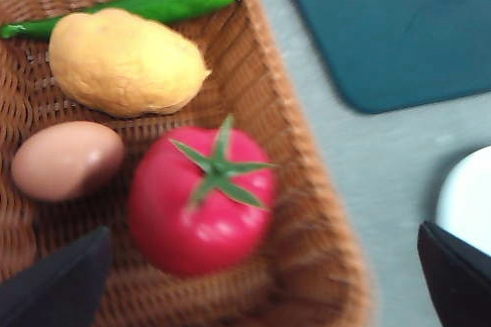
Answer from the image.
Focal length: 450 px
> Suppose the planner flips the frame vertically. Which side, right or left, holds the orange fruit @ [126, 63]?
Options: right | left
left
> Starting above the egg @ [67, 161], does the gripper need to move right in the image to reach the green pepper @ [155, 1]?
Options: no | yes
yes
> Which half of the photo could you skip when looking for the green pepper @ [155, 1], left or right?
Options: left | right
right
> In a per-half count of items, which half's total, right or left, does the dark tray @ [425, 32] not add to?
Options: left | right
left
